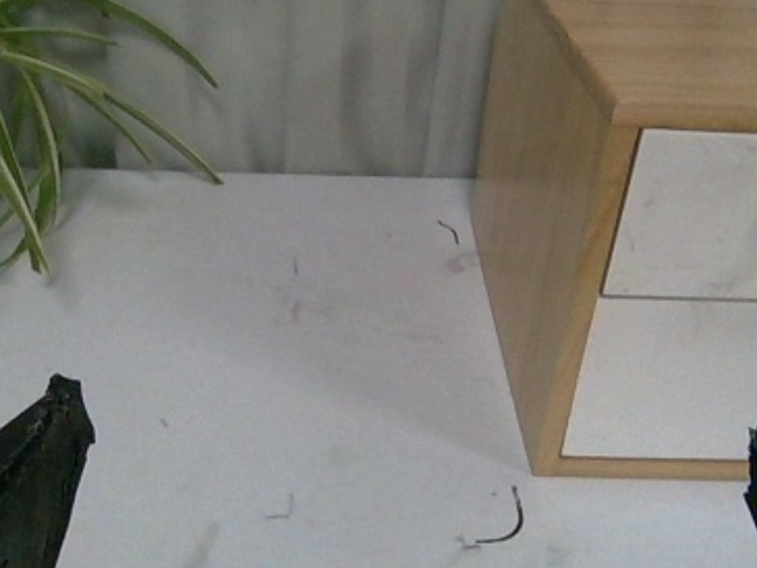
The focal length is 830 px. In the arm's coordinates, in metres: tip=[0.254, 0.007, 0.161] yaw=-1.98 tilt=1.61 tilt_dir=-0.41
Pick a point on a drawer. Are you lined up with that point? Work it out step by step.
Drawer: at (706, 214)
Going straight down, the gripper lands: below the picture
Offset right in the picture ≈ 0.149 m
Offset up in the picture ≈ 0.222 m
Picture right, in the arm's axes = (cos(yaw), sin(yaw)) = (cos(-1.98), sin(-1.98)) = (-0.398, -0.917)
Picture up, in the arm's axes = (-sin(yaw), cos(yaw)) = (0.917, -0.398)
Move = offset right × picture right + offset up × picture up = 0.149 × (-0.398, -0.917) + 0.222 × (0.917, -0.398) = (0.144, -0.225) m
Goal = tip + move = (0.254, 0.007) + (0.144, -0.225) = (0.398, -0.218) m
Length of the move = √(0.144² + (-0.225)²) = 0.267 m
Lined up (within 0.02 m)? 0.267 ≥ 0.02, so no
